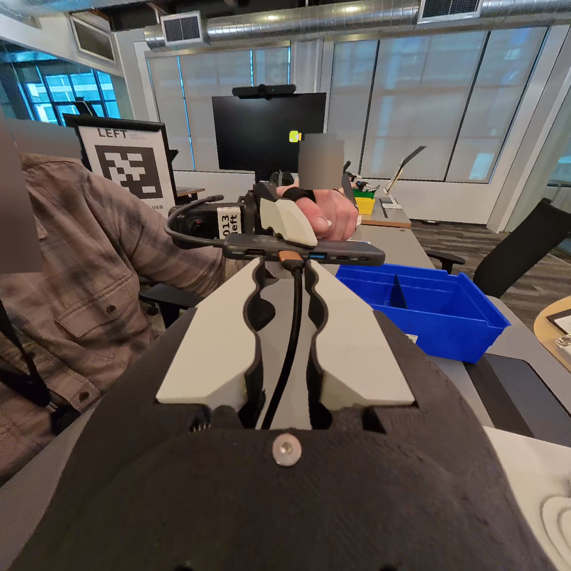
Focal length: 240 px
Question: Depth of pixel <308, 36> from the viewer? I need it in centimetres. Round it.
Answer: 358 cm.

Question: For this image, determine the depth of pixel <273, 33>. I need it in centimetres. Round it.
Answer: 354 cm.

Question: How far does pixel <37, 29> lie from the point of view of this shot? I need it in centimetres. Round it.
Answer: 341 cm.

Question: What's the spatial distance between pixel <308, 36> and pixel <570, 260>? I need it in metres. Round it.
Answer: 4.80 m.

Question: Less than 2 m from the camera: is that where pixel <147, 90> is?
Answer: Nope.

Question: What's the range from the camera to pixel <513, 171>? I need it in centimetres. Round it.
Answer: 396 cm.

